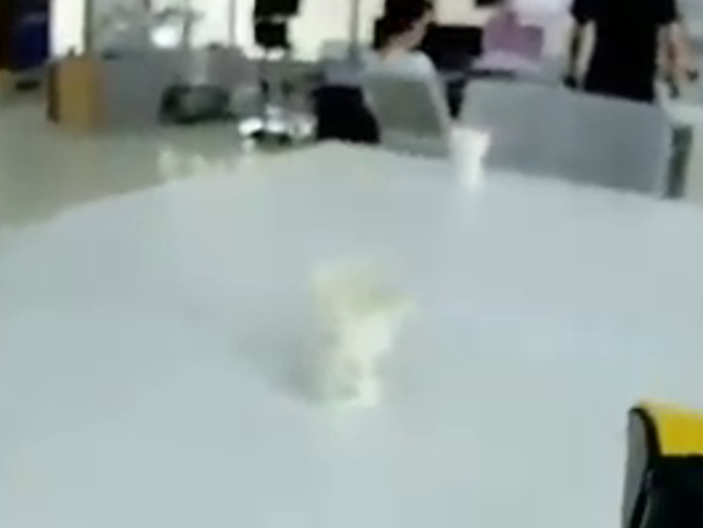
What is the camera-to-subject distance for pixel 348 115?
16.833ft

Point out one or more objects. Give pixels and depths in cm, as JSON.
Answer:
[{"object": "blurred cup", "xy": [348, 327], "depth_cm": 36.2}]

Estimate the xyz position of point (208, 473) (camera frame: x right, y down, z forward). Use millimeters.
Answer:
(-84, 132, 324)

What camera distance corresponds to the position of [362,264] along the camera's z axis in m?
0.66

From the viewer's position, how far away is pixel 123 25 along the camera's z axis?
559.3 cm

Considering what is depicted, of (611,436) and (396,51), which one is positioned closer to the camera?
(611,436)

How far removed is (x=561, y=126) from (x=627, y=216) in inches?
11.65

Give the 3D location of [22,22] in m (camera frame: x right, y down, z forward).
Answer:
(-4.000, -2.824, 5.565)

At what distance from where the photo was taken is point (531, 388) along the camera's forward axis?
0.43m

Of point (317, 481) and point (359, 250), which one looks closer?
point (317, 481)

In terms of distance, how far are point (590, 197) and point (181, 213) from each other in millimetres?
732

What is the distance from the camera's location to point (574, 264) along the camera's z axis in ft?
2.26

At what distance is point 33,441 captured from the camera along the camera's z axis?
0.32 meters

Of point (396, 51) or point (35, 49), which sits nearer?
point (396, 51)

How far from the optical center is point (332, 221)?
801mm

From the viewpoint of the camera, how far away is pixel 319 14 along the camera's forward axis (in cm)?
638.5

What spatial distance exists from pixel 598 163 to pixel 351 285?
0.87m

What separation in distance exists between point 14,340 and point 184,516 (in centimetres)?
24.6
